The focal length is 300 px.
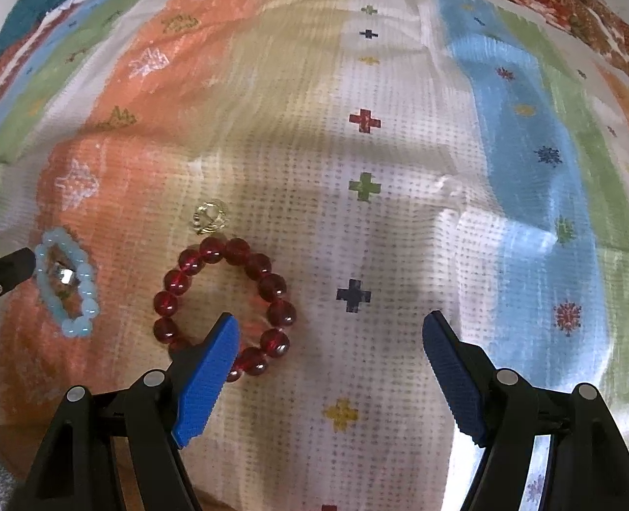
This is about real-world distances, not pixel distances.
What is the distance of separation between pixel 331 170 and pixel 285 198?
2.8 cm

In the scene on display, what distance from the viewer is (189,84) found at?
188mm

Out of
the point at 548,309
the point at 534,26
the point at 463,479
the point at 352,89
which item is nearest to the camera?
the point at 463,479

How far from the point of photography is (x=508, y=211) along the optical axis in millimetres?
152

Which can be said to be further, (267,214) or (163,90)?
(163,90)

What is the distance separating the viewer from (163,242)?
0.151 metres

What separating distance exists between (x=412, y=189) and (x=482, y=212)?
0.042 metres

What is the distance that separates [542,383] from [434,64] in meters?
0.249

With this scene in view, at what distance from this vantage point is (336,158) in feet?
0.519

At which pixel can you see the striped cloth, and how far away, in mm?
(508, 128), 180 mm

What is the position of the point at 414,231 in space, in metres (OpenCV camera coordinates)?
(0.051, -0.012, 0.148)

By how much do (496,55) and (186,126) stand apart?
298 mm

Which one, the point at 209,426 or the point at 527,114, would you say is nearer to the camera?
the point at 209,426

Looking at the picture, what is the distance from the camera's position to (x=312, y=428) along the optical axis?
0.401 ft

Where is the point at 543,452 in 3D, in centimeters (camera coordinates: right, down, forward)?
(13.7, 12.5, 11.4)

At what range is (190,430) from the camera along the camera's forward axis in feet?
0.223

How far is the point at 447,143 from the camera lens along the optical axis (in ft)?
0.562

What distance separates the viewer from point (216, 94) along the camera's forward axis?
182 mm
